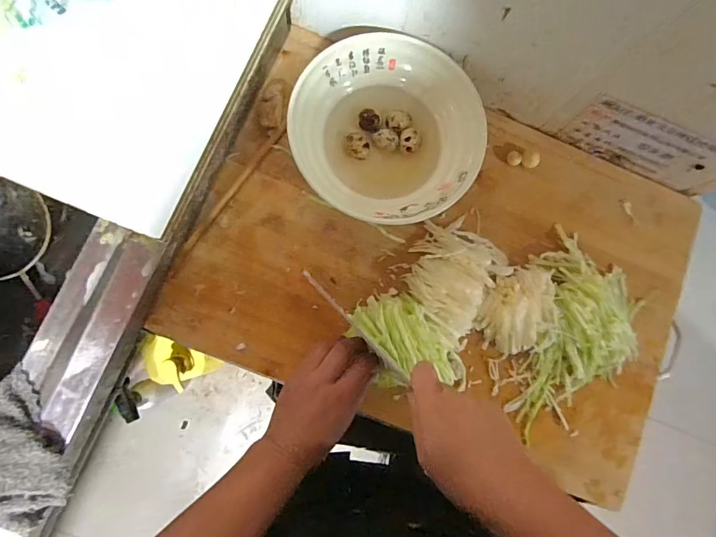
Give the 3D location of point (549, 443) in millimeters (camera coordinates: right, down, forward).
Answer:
(214, 195, 491)

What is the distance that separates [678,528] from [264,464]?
1.56m

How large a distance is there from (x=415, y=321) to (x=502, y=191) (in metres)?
0.19

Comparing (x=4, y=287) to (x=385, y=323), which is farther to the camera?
(x=4, y=287)

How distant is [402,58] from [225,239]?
0.28m

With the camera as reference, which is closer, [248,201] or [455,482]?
[455,482]

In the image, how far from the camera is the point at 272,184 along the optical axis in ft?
1.64

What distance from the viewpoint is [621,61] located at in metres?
0.39

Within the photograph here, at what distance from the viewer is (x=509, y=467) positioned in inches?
12.37

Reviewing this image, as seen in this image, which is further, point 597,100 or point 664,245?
point 664,245

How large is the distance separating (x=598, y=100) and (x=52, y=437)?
619 mm

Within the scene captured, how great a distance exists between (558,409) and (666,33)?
0.38 metres

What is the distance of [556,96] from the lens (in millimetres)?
467

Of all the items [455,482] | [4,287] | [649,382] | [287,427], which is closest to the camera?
[455,482]

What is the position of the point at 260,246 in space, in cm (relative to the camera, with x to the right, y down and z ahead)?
(-10.9, -2.5, 49.4)

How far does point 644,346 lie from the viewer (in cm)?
51.4

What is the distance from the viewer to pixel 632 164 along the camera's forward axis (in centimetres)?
53.2

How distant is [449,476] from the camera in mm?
325

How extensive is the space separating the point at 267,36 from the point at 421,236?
267 millimetres

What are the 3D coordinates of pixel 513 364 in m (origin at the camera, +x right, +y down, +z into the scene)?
(0.176, 0.109, 0.496)

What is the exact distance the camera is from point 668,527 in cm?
137.0

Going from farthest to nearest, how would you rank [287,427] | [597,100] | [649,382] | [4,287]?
[4,287] > [649,382] > [597,100] > [287,427]

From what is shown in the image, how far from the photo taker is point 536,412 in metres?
0.49
